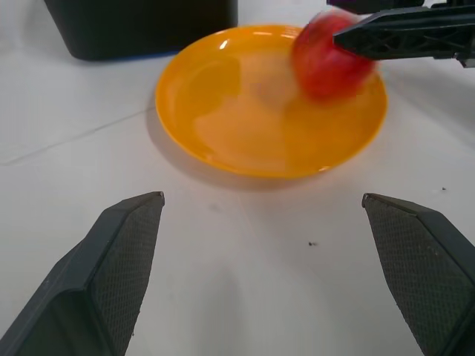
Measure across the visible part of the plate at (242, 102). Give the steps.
Actual size ≈ 19.2 cm
Opposite edges: (156, 102), (387, 102)
Apparent size = 387 - 156 = 231 px
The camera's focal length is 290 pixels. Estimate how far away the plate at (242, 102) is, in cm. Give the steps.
Depth = focal length * actual size / apparent size = 290 * 19.2 / 231 = 24.1 cm
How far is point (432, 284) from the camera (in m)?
0.067
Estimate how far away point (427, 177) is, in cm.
21.8
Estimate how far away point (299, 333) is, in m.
0.156
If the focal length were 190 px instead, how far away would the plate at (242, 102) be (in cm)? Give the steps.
Depth = focal length * actual size / apparent size = 190 * 19.2 / 231 = 15.8 cm
